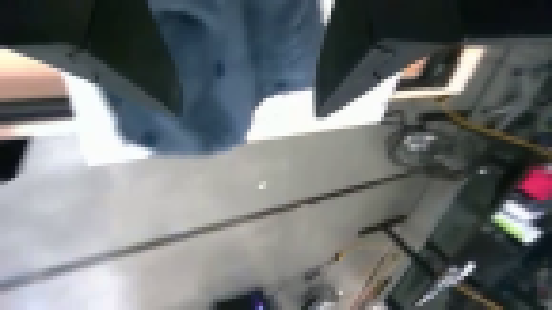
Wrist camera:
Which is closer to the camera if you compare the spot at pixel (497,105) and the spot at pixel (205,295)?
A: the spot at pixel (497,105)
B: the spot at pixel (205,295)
B
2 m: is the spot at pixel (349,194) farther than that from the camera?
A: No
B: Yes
B
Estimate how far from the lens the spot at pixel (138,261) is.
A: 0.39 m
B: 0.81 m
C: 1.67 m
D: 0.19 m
C
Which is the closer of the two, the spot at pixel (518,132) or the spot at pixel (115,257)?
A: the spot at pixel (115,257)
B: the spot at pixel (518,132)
A
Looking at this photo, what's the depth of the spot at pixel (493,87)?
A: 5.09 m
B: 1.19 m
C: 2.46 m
C
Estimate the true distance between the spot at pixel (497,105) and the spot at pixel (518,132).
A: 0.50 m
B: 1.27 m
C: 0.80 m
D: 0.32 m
D
